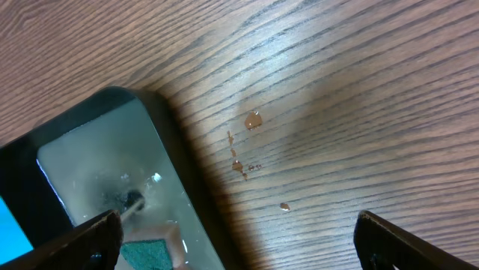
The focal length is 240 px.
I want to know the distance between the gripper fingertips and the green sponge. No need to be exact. 167 mm
